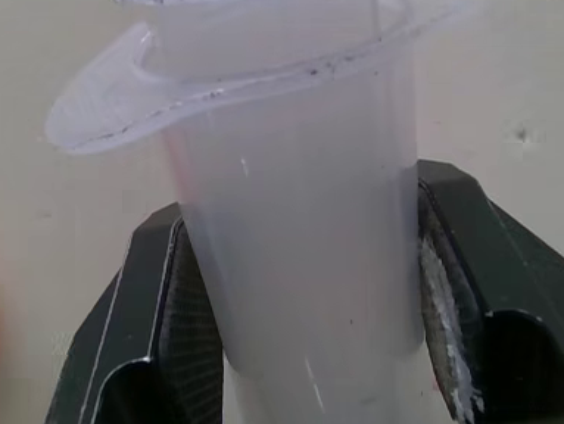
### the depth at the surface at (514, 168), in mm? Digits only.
127

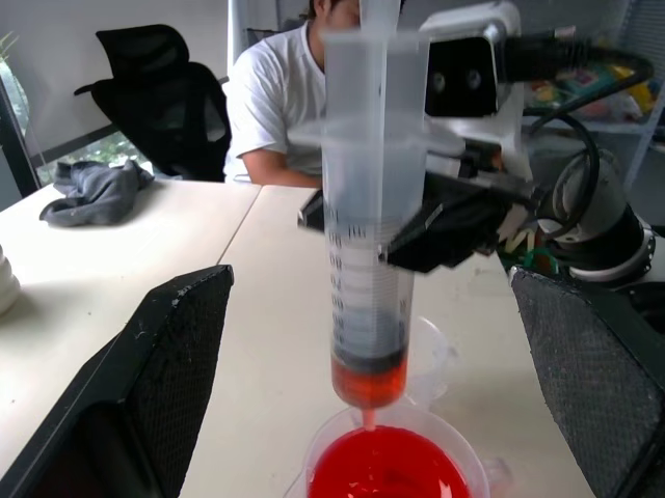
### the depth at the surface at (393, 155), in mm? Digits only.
141

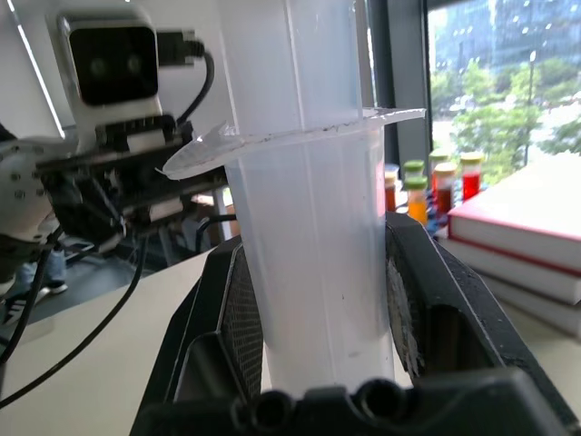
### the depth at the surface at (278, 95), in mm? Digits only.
68

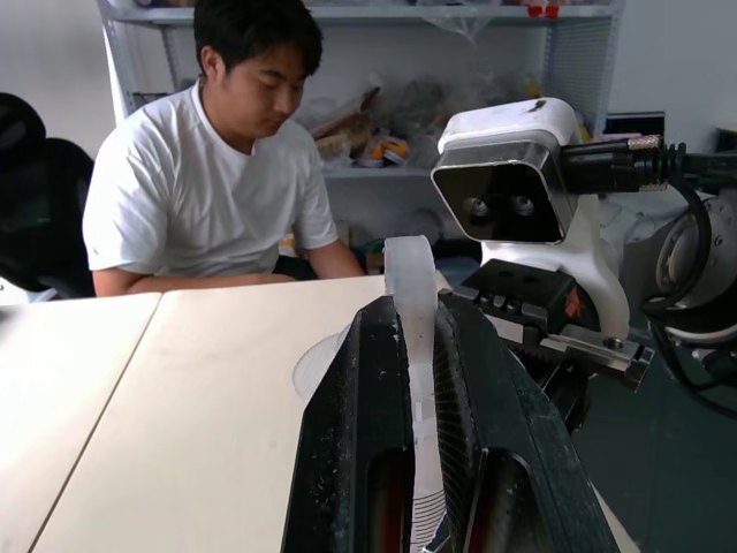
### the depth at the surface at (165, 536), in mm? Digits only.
291

